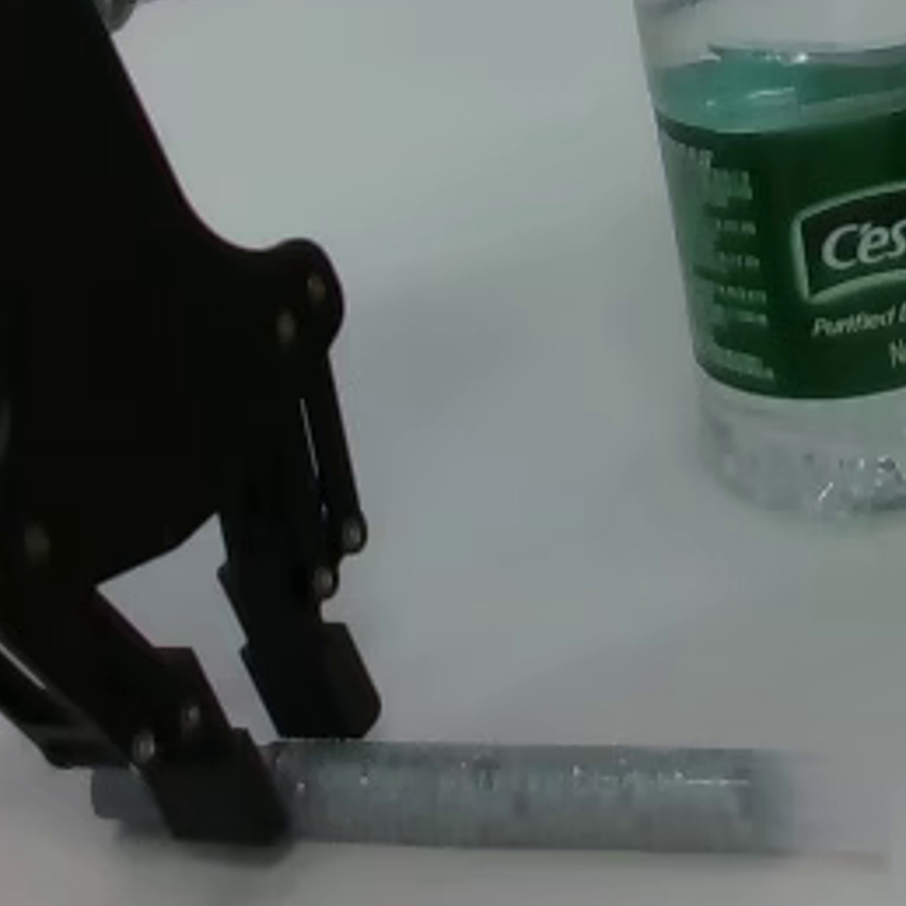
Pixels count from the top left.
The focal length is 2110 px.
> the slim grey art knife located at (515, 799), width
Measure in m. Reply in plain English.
Around 0.016 m, I'd say.
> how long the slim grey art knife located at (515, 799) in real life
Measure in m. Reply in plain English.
I'd guess 0.099 m.
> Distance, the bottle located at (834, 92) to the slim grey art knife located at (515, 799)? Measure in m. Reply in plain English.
Estimated: 0.132 m.
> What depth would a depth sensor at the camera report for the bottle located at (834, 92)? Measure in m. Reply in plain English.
Depth: 0.371 m.
